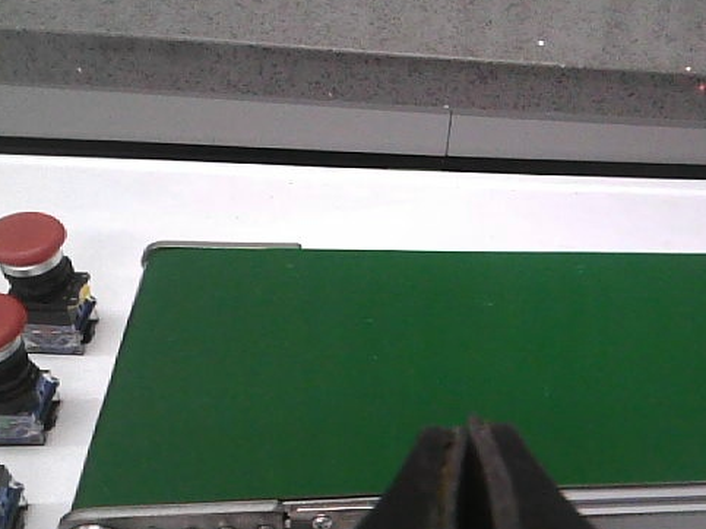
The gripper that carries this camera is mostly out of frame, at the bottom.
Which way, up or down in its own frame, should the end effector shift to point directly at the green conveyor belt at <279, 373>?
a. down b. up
a. down
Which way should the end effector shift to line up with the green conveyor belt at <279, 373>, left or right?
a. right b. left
b. left
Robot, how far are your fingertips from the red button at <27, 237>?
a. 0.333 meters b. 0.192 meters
a. 0.333 meters
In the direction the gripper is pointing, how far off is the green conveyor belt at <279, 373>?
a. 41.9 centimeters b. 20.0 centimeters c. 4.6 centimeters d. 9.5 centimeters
b. 20.0 centimeters
